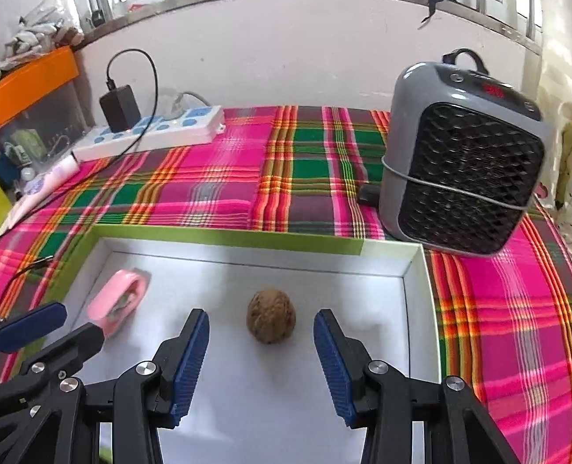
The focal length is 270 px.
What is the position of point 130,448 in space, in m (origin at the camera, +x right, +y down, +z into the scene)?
(-0.034, 0.049, 0.039)

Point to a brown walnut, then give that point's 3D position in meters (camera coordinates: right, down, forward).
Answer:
(271,315), at (-0.007, 0.042, 0.131)

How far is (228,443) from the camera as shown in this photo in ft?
0.351

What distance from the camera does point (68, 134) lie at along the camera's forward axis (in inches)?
15.43

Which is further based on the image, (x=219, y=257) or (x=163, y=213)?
(x=163, y=213)

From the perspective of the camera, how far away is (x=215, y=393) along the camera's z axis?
0.126 m

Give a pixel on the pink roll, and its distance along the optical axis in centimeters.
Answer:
(118, 302), 14.7 centimeters

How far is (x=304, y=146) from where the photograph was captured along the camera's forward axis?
30.0cm

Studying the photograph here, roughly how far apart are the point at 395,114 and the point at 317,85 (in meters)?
0.329

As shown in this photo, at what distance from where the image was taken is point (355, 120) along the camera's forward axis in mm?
349

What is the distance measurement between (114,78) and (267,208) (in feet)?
1.555

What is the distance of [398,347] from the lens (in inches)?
5.50

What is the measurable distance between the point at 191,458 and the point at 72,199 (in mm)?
324

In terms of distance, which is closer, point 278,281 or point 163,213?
point 278,281

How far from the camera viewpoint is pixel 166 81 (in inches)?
16.53

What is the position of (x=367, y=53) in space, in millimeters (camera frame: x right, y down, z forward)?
(142, -296, 364)

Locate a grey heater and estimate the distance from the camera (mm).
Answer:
(463,172), 133 mm

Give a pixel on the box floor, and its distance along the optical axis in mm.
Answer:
(356,304), 161 mm

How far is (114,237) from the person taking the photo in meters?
0.181

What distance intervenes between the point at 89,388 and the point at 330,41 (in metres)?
0.491

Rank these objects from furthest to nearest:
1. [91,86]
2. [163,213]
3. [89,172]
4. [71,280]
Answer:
[91,86] > [89,172] > [163,213] > [71,280]
